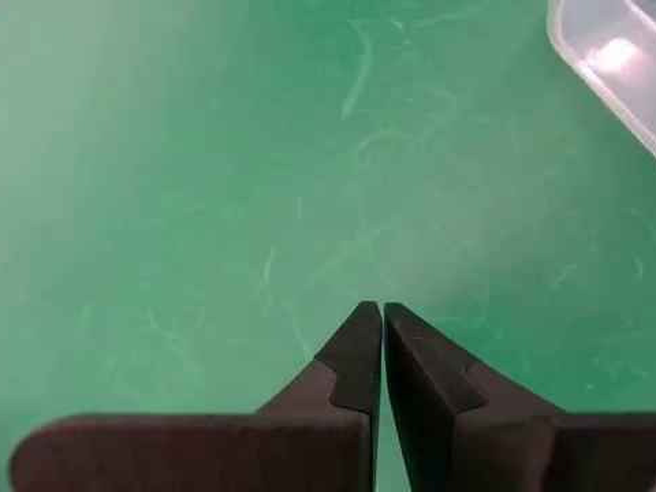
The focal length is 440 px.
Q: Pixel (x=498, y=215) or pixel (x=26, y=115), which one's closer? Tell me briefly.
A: Pixel (x=498, y=215), it seems.
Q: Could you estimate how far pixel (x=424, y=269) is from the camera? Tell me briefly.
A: About 191 mm.
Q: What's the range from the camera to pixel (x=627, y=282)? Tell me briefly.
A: About 168 mm.
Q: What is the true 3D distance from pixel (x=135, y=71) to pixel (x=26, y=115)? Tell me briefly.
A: I get 77 mm.
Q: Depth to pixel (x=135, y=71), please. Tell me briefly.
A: Around 248 mm.
